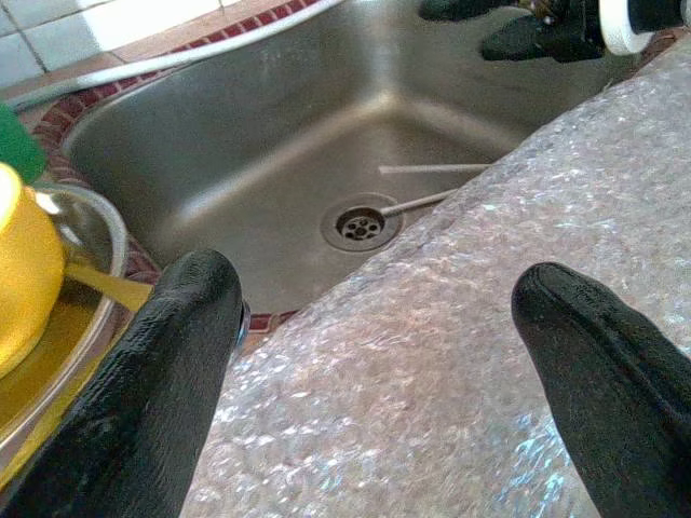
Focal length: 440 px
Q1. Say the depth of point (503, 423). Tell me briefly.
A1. 12.7 centimeters.

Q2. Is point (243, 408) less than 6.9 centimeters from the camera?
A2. no

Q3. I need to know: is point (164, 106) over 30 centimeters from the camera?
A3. yes

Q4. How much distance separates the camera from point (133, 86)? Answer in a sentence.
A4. I'd say 37.6 centimeters.

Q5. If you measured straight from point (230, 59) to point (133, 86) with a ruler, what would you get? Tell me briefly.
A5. Straight line: 9.4 centimeters.

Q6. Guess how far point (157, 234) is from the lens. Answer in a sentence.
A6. Its depth is about 41.5 centimeters.

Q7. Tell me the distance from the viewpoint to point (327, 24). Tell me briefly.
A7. Roughly 46.9 centimeters from the viewpoint.

